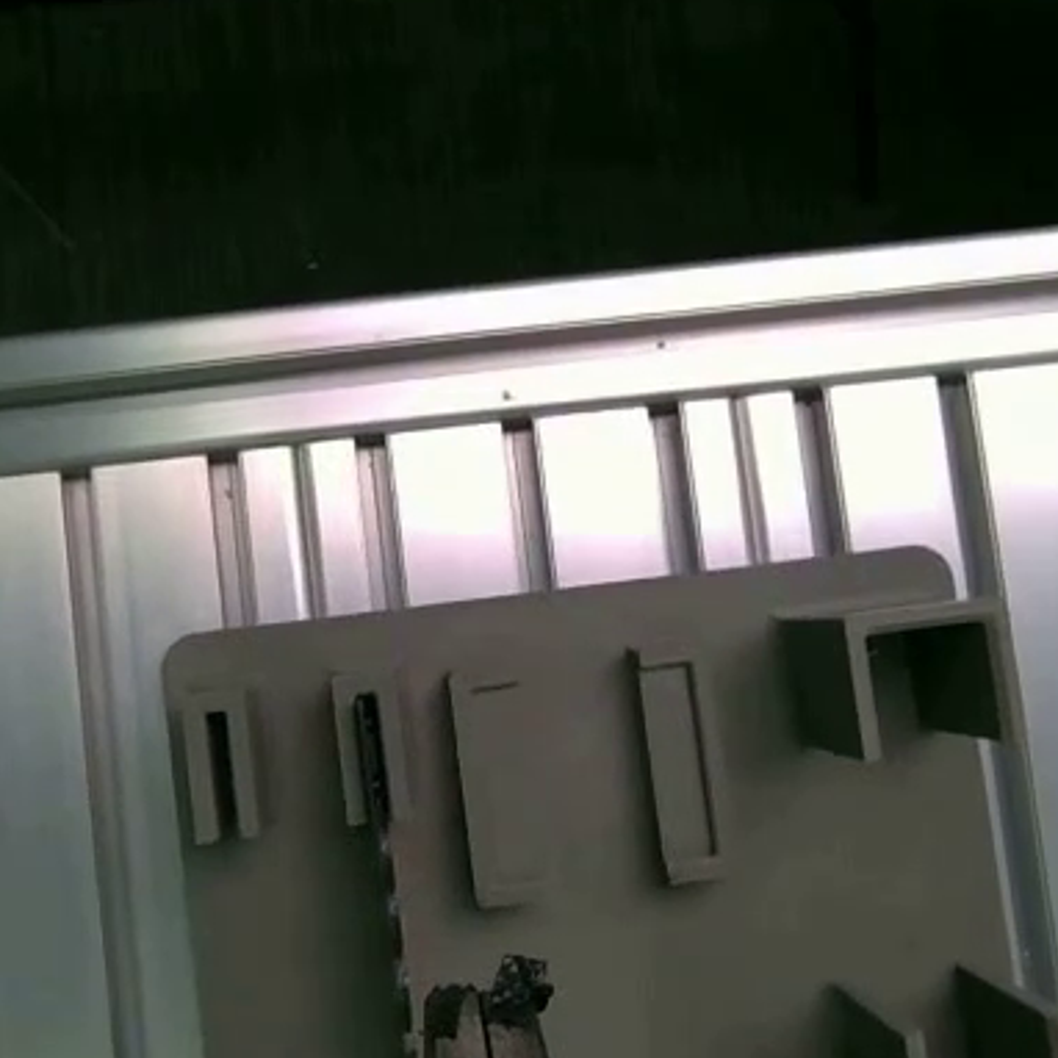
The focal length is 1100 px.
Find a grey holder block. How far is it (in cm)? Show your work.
Pixel: (929, 679)
Endpoints: (789, 690), (1012, 663)
Apparent size = √((1012 - 789)² + (690 - 663)²) = 225 px
Real size ≈ 5.2 cm
Distance = focal length · real size / apparent size = 1100 · 5.2 / 225 = 25.4 cm
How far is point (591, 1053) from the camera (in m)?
0.277
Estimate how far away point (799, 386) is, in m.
0.295
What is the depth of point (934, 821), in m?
0.282
